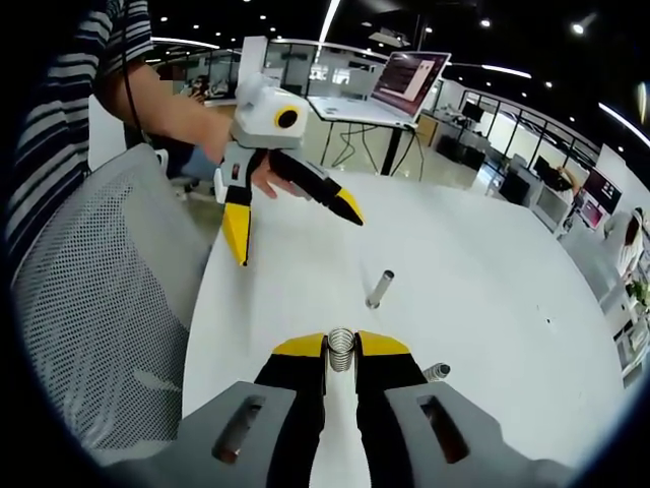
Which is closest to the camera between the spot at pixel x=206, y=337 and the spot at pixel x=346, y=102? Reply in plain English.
Pretty sure it's the spot at pixel x=206, y=337.
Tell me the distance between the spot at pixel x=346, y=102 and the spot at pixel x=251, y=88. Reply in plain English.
I'd say 53.7 cm.
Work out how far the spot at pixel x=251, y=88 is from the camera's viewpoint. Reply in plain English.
Roughly 16.5 cm from the viewpoint.
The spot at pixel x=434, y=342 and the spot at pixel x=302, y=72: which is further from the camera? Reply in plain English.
The spot at pixel x=302, y=72 is deeper.
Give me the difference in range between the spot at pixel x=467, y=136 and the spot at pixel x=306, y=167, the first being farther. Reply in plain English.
Roughly 361.8 cm.
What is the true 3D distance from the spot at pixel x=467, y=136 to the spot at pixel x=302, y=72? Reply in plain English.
Around 415.3 cm.
